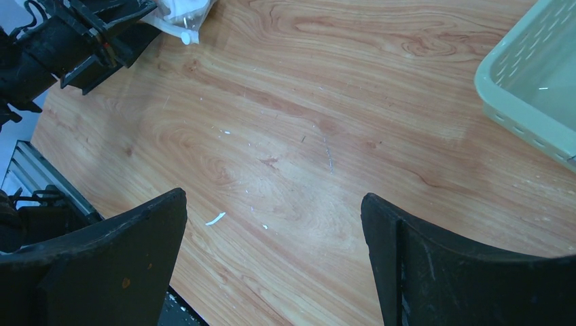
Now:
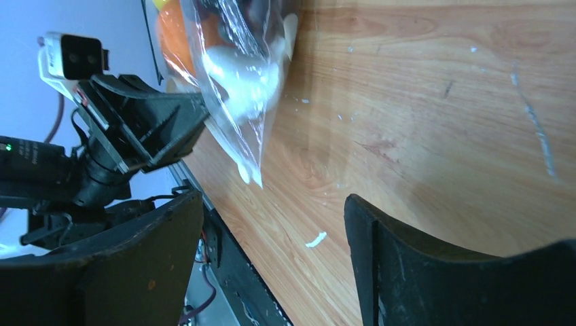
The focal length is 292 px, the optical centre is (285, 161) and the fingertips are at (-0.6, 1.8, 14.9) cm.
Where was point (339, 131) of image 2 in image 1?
[247, 151]
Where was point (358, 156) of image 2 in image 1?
[256, 165]
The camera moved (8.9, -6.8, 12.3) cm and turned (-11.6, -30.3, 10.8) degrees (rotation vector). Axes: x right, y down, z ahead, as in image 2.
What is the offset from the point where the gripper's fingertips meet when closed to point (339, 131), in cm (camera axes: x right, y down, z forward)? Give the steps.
Match in image 1: (247, 151)
Lens distortion: small
Corrected for the turn = (247, 151) rotated by (11.6, 30.3, -10.8) degrees = (401, 79)
Parallax in x = 401 − 339 = 62 px
Pixels from centre = 401 − 285 = 116 px
Depth = (focal length × move right − pixels from centre × move ahead) / parallax = (292 × 8.9 − 116 × 12.3) / 62 = (2598.8 − 1426.8) / 62 = 1172 / 62 = 18.9 cm
Right of the camera = (x − centre x) × depth / focal length = (339 − 285) × 18.9 / 292 = 3.5 cm
Down from the camera = (y − centre y) × depth / focal length = (131 − 161) × 18.9 / 292 = -1.9 cm
Offset = (right, down, depth) − fingertips = (3.5, -1.9, 18.9) − (-0.6, 1.8, 14.9) = (4.1, -3.7, 4.0) cm
Between the fingers? no
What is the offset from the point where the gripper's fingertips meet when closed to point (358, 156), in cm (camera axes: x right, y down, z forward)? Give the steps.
Match in image 1: (256, 165)
Lens distortion: small
Corrected for the turn = (256, 165) rotated by (11.6, 30.3, -10.8) degrees = (415, 92)
Parallax in y = 92 − 156 = -64 px
Pixels from centre = 92 − 161 = -69 px
Depth = (focal length × move down − pixels from centre × move ahead) / parallax = (292 × (-6.8) − (-69) × 12.3) / (-64) = (-1985.6 − (-848.7)) / (-64) = -1136.9 / (-64) = 17.8 cm
Right of the camera = (x − centre x) × depth / focal length = (358 − 285) × 17.8 / 292 = 4.5 cm
Down from the camera = (y − centre y) × depth / focal length = (156 − 161) × 17.8 / 292 = -0.3 cm
Offset = (right, down, depth) − fingertips = (4.5, -0.3, 17.8) − (-0.6, 1.8, 14.9) = (5.1, -2.1, 2.9) cm
Between the fingers? no
